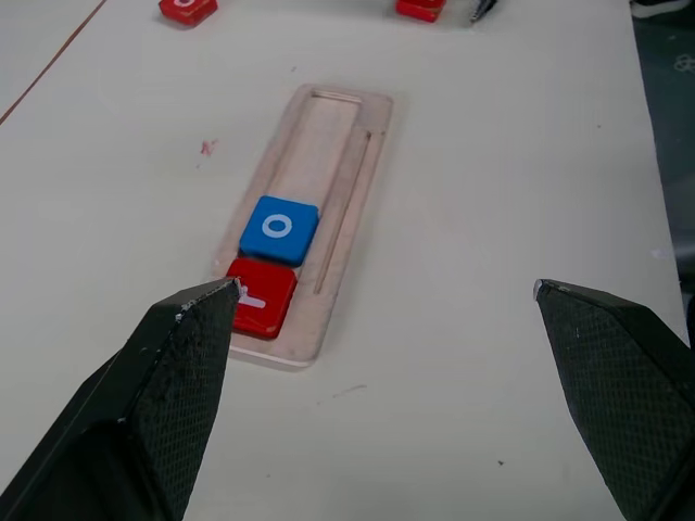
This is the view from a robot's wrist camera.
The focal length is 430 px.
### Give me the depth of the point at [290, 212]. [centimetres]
20.9 cm

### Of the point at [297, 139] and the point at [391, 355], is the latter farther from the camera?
nope

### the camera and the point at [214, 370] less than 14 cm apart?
yep

